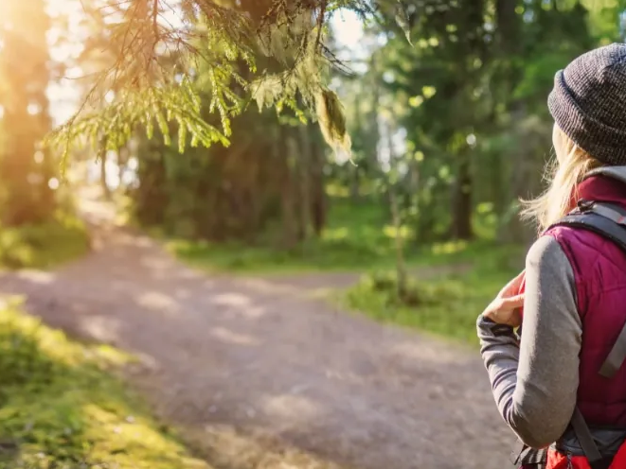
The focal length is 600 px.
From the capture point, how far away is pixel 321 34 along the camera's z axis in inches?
124

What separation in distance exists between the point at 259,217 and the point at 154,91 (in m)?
21.4

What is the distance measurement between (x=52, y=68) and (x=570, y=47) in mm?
11419

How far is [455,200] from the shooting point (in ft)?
83.6

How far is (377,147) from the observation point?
464 inches

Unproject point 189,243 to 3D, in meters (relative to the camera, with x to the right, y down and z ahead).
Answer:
(-4.82, 0.35, 23.65)

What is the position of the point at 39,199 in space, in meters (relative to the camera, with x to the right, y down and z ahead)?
(-9.43, -1.19, 20.89)

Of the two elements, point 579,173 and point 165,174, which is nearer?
point 579,173

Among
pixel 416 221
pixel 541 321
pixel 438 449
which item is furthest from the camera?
pixel 416 221

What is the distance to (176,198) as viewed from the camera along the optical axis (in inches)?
972

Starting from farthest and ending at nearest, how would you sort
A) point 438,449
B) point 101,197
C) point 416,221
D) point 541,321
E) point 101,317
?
point 101,197 → point 416,221 → point 101,317 → point 438,449 → point 541,321

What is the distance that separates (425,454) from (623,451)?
3517mm

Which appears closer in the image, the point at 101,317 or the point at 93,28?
the point at 93,28

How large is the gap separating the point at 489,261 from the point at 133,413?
13661 mm

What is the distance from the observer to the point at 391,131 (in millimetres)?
11500

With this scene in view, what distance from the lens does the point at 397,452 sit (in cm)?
505

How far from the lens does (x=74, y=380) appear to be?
6.75m

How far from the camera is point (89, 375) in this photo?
707cm

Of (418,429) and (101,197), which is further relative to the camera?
(101,197)

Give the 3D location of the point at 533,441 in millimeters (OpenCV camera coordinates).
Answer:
(659, 618, 1785)

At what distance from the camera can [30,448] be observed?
4.50 metres

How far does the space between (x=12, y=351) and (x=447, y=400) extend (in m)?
4.94

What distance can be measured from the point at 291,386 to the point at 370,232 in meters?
24.7
